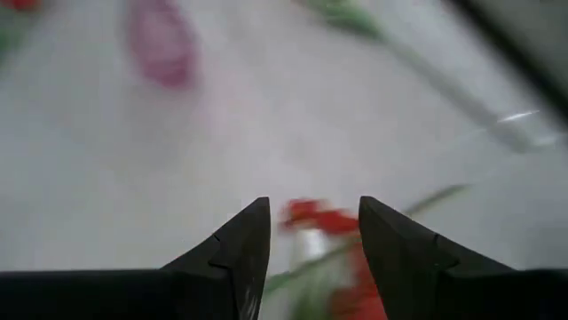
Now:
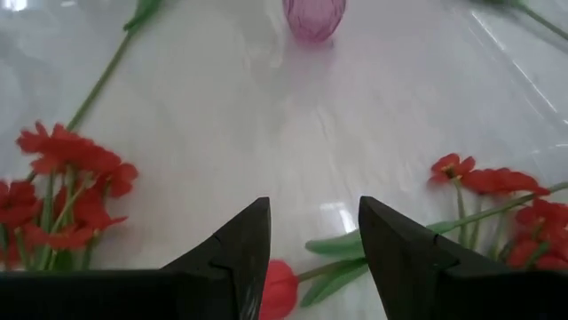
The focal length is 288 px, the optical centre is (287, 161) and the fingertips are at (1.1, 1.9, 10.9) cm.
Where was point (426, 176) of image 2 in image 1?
[276, 221]
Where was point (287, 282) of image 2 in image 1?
out of view
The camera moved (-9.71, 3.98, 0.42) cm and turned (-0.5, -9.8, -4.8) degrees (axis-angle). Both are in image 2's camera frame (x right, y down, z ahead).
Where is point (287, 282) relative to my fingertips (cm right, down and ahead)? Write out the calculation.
Match in image 1: out of view, so can't triangulate
Depth by eye ≈ 17.7 cm
Right of the camera = (x − centre x) × depth / focal length = (287 − 287) × 17.7 / 288 = 0.0 cm
Down from the camera = (y − centre y) × depth / focal length = (282 − 161) × 17.7 / 288 = 7.4 cm
From the fingertips = (right, down, depth) − fingertips = (0.0, 7.4, 17.7) − (1.1, 1.9, 10.9) = (-1.1, 5.5, 6.8) cm
If I closed now, would that point be between the fingertips? no
